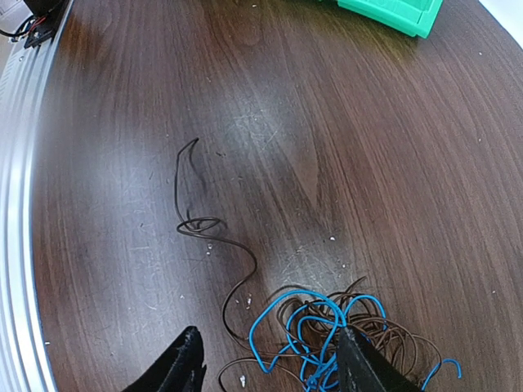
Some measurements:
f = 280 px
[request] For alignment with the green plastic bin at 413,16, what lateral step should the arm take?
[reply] It's 15.6 cm to the right.
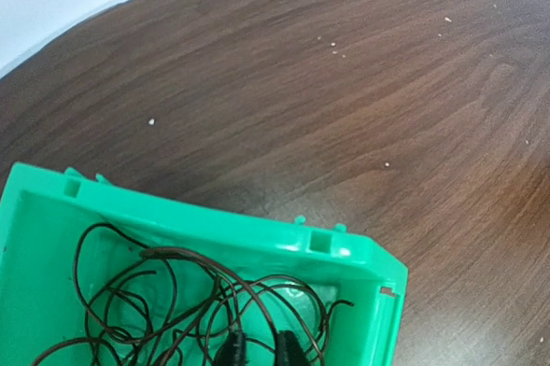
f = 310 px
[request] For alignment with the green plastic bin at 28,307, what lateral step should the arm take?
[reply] It's 10.0 cm to the left.
